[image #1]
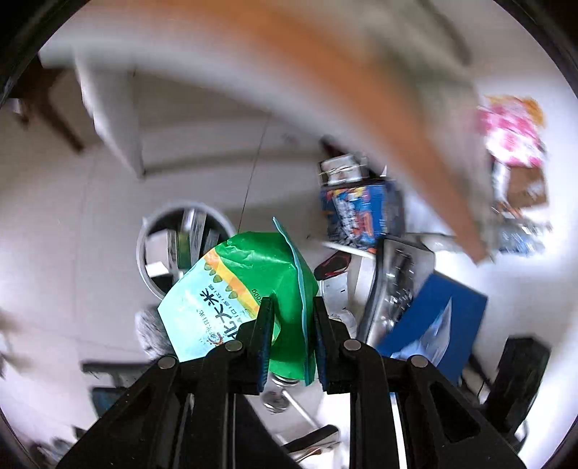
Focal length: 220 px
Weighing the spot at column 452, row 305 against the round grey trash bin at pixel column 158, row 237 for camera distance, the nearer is the round grey trash bin at pixel column 158, row 237.
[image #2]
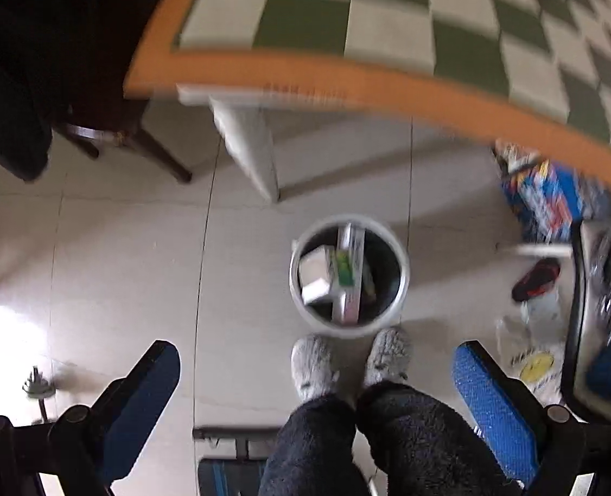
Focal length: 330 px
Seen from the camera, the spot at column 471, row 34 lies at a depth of 23 centimetres.
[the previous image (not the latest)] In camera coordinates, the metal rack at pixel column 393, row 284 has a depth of 62 centimetres.
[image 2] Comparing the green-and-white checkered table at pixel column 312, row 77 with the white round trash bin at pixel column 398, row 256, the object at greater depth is the white round trash bin.
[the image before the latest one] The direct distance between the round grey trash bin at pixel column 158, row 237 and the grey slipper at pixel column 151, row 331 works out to 39 centimetres.
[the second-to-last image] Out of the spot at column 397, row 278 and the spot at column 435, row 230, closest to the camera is the spot at column 397, row 278.
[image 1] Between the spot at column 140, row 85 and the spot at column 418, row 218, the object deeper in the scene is the spot at column 418, row 218.
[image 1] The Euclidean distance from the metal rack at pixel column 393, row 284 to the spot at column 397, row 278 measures 3 centimetres.
